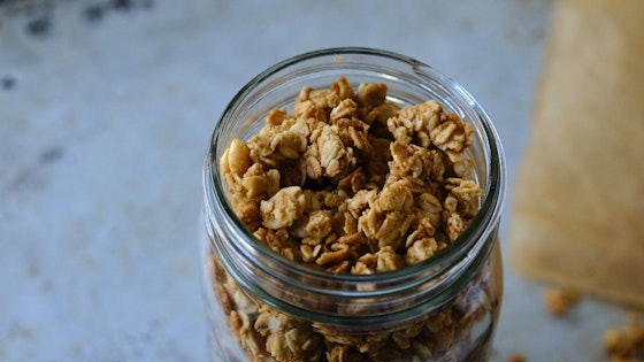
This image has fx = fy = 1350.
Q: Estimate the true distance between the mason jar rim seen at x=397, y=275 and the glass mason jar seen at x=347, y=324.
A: 1 in.
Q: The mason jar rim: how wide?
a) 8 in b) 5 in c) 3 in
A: c)
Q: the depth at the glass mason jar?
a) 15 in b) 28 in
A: a)
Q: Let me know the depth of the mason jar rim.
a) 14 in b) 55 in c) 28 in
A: a)
